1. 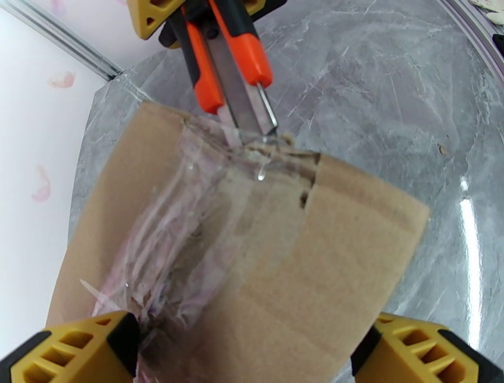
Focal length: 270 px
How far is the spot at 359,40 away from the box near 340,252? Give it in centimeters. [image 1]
31.0 cm
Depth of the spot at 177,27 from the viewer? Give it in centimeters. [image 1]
9.9 cm
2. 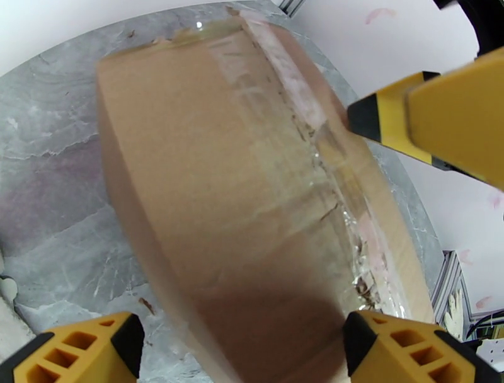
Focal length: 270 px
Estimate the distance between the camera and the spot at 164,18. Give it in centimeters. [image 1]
10.0 cm
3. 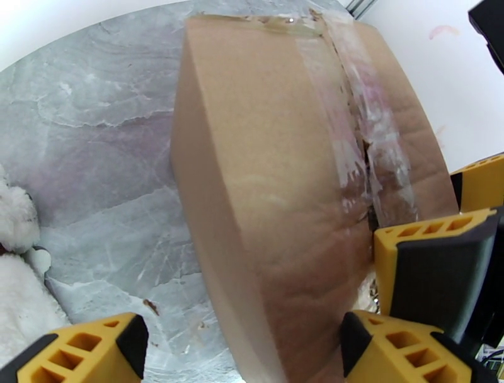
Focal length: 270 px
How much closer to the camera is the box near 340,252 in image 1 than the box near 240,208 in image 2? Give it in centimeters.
3.5 cm
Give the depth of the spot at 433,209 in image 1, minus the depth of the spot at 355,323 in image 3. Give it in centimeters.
10.9 cm
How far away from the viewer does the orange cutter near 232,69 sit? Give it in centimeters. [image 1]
9.1 cm
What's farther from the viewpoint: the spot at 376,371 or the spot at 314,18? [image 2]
the spot at 314,18
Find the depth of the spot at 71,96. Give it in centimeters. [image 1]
43.5 cm
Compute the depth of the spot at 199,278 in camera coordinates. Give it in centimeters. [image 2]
8.5 cm
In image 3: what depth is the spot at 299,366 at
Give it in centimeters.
8.5 cm
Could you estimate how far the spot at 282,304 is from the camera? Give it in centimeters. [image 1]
6.6 cm
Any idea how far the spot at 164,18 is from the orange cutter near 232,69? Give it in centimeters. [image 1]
5.2 cm
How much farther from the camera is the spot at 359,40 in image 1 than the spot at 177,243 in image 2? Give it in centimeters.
17.4 cm
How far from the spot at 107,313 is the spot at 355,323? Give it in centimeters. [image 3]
20.2 cm
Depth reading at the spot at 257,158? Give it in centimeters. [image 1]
7.8 cm
